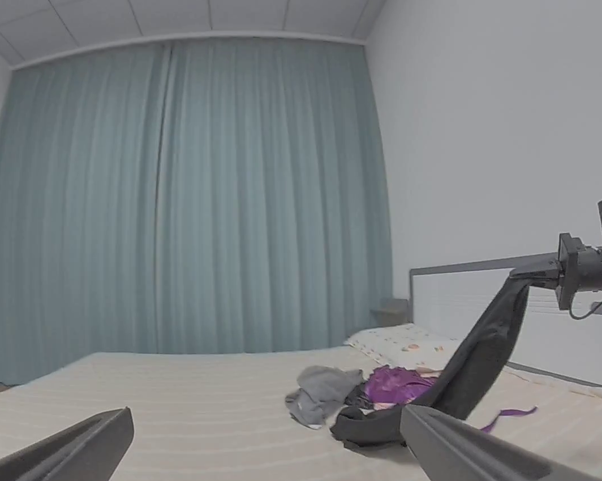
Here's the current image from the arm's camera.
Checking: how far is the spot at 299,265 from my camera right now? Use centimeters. 201.8cm
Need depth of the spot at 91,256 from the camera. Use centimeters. 174.2cm
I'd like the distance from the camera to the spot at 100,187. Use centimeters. 182.7cm
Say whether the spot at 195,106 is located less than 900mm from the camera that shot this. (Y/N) N
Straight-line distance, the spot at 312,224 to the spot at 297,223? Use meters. 0.101m
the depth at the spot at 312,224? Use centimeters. 208.3cm
